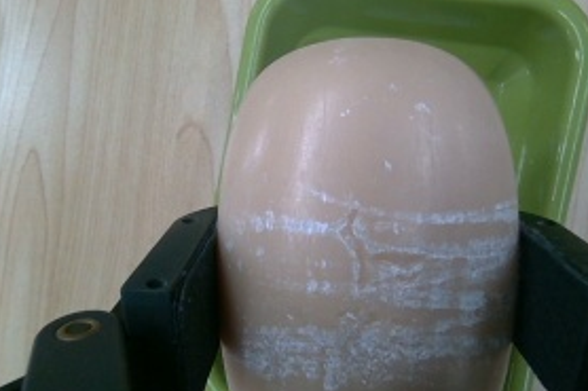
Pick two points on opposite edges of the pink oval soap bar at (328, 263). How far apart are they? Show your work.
Physical size: about 5.0 cm
Edges: (221, 263), (515, 263)
Size in the image = 515 - 221 = 294 px
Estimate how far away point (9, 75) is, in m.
0.174
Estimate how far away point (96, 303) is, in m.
0.170
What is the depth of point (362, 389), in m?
0.074
